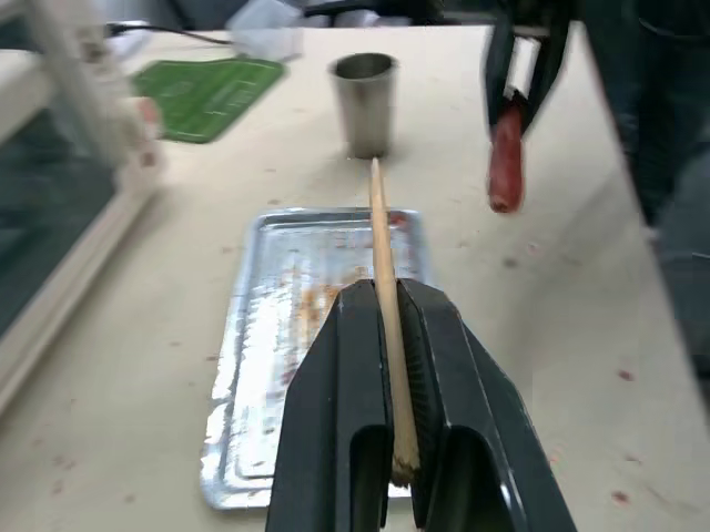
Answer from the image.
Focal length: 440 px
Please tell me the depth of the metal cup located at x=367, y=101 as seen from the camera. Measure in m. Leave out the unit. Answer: 0.391
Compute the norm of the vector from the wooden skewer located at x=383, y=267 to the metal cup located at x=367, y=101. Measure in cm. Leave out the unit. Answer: 32.8
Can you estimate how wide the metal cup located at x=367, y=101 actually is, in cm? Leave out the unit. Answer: 5.1
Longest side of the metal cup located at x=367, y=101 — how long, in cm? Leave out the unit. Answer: 9.8
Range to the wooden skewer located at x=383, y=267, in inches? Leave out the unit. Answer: 3.9
